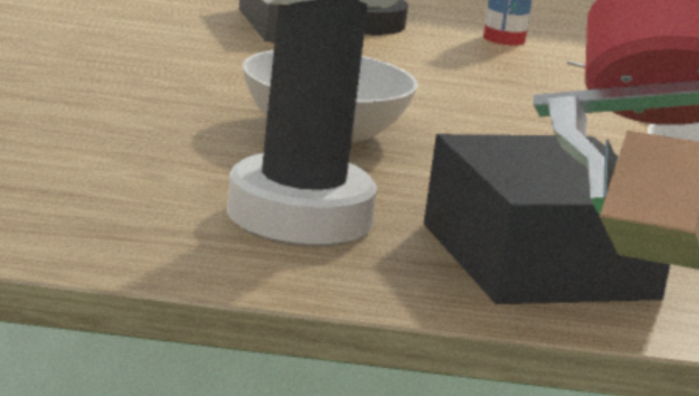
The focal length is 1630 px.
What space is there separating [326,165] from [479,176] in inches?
4.24

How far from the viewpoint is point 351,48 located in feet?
3.585

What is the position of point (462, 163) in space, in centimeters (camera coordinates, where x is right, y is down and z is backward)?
(7.7, -2.3, -110.9)

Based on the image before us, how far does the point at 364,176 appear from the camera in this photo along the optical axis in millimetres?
1158

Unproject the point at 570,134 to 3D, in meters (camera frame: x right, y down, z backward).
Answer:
(0.098, -0.028, -0.720)

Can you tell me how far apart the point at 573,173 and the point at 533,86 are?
0.466 meters

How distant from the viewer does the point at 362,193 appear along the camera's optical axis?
1125mm

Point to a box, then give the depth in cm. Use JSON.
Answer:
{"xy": [528, 222], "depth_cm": 104.2}

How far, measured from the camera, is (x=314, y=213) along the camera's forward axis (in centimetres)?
110.2

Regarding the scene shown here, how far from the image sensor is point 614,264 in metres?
1.074

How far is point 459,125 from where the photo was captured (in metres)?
1.418

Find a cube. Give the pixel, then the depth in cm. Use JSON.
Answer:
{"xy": [667, 201], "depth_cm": 67.7}

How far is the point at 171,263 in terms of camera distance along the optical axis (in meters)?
1.061

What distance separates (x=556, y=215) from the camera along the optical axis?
1.046 metres
